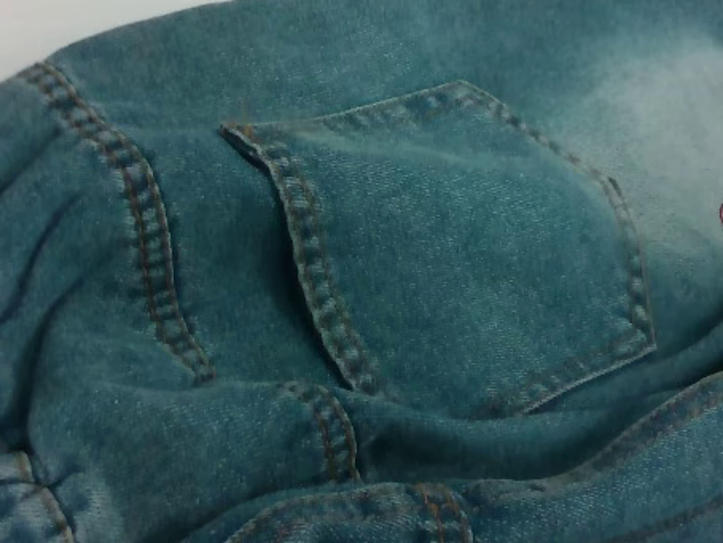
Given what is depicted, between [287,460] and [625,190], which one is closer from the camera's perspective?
[287,460]

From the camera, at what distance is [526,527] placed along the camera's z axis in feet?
0.770

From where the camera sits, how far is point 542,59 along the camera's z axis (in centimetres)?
35.7

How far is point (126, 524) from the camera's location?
209 mm

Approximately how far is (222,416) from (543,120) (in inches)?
6.87

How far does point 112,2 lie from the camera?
0.298 metres

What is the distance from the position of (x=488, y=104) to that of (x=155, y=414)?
6.68 inches

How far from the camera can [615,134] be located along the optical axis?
0.352 m

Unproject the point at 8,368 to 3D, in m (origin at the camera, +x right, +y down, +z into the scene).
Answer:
(-0.080, 0.022, 0.217)

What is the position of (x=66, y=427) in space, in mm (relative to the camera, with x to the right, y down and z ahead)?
(-66, 35, 213)

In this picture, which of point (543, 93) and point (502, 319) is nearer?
point (502, 319)

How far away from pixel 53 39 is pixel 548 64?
0.569ft

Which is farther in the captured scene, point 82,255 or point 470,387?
point 470,387

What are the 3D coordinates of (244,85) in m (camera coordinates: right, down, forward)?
(-0.034, -0.055, 0.286)

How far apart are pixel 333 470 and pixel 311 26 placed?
149 mm

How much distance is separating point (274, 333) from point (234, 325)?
12 mm

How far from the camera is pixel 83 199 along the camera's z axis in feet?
0.767

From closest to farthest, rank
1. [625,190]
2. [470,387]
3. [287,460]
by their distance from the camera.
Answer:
[287,460], [470,387], [625,190]

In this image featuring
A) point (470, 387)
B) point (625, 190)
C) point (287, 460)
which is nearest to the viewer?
point (287, 460)

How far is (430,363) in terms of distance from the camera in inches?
10.80

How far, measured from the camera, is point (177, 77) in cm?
27.2

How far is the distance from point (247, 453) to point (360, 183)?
89 millimetres

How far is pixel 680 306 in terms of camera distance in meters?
0.323
